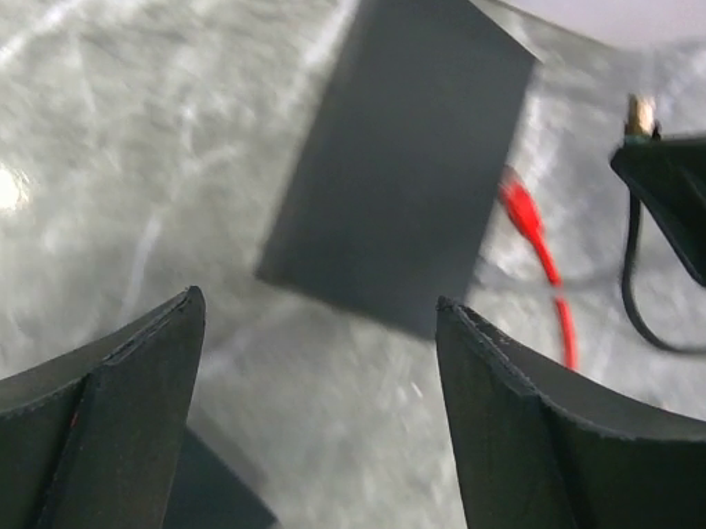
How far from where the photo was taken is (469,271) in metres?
0.258

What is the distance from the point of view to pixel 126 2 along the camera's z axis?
7.75 inches

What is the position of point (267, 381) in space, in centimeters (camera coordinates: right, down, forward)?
(-3.7, 5.0, 23.3)

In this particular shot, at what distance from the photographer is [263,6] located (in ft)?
0.738

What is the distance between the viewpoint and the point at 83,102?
0.191 meters

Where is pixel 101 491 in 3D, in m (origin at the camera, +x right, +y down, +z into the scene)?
(-0.040, 0.036, 0.087)

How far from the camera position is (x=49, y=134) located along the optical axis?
0.186 meters

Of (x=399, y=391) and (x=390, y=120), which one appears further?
(x=399, y=391)

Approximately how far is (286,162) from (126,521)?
0.164 metres

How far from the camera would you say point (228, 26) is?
0.218m

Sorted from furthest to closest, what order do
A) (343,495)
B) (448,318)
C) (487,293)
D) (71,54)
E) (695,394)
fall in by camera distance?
1. (695,394)
2. (487,293)
3. (343,495)
4. (71,54)
5. (448,318)

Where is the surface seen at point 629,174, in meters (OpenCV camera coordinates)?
(0.135, -0.044, 0.264)

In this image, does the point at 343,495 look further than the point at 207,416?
Yes

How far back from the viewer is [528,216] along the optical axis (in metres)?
0.305

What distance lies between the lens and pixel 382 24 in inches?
8.90

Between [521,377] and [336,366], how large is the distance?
0.544ft

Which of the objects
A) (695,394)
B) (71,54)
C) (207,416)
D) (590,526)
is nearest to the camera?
(590,526)

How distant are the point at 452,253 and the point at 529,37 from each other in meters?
0.150

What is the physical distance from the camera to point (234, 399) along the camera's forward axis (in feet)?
0.739

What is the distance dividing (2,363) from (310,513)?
14.2 cm

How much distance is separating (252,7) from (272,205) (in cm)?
8.4

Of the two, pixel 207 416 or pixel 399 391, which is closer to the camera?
pixel 207 416

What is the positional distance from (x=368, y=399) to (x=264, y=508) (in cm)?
7.3
